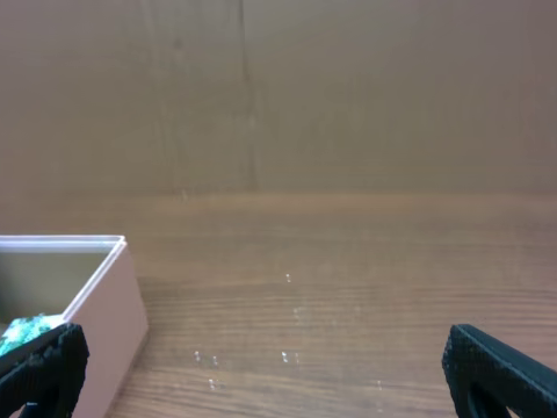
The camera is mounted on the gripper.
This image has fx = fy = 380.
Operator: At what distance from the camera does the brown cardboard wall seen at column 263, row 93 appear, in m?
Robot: 0.559 metres
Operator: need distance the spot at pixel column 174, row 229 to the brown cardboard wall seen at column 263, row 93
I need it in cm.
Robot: 23.9 centimetres
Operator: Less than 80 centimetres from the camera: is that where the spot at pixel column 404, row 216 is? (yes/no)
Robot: yes
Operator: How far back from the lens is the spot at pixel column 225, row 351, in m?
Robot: 0.327 metres
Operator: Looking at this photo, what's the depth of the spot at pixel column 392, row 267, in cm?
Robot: 42.7 centimetres
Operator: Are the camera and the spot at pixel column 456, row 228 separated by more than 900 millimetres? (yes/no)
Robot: no
